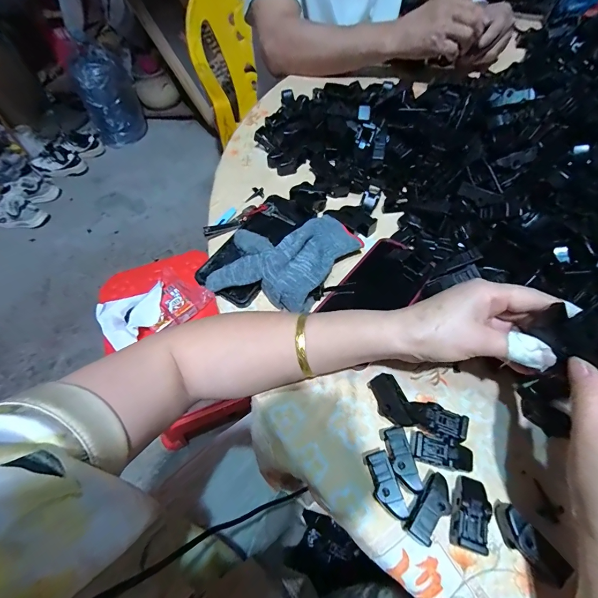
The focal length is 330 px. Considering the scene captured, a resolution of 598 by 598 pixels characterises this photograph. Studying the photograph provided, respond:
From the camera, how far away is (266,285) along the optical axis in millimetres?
357

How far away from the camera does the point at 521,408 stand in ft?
0.99

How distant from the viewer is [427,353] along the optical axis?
24.4 cm

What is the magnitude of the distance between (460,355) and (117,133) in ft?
8.03

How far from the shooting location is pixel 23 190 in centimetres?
170.8

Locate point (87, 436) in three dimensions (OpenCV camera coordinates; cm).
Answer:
(-13.5, 8.8, 21.0)

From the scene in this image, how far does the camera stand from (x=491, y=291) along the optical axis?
245mm

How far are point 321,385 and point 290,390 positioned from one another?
0.03 metres

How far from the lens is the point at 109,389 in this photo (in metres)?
0.25

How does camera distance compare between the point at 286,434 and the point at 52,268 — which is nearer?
the point at 286,434

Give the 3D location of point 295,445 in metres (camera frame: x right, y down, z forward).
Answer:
(-0.003, 0.129, 0.290)

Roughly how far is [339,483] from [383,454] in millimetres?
44

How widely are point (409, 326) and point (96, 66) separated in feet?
7.30

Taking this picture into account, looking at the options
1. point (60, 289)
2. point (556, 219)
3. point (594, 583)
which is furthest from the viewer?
point (60, 289)

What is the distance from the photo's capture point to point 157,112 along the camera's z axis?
7.265ft

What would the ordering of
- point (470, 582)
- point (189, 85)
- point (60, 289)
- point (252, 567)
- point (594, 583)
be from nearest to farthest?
point (594, 583) < point (470, 582) < point (252, 567) < point (60, 289) < point (189, 85)

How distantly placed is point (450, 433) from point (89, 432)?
27.3 cm

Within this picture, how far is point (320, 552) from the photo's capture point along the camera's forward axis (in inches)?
29.70

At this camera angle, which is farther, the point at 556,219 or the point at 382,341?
the point at 556,219

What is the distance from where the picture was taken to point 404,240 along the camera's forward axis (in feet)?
1.30

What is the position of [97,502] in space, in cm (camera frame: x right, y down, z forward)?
(-12.4, 12.5, 20.3)

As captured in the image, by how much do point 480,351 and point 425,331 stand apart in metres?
0.04

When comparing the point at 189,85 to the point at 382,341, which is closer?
the point at 382,341
